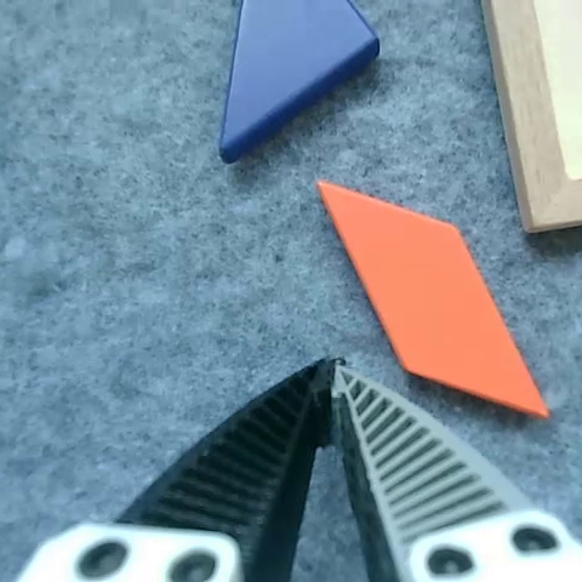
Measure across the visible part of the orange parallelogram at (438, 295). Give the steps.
Physical size ≈ 2.4 cm
Opposite edges: (382, 324), (480, 275)
Apparent size = sqrt((480 - 382)^2 + (324 - 275)^2) = 110 px
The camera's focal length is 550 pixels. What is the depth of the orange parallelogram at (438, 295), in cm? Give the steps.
Distance = focal length * physical size / apparent size = 550 * 2.4 / 110 = 12.0 cm
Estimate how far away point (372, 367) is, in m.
0.132
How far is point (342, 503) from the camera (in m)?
0.128
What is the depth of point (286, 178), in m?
0.134
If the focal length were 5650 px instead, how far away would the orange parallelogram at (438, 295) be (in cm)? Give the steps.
Distance = focal length * physical size / apparent size = 5650 * 2.4 / 110 = 123.3 cm
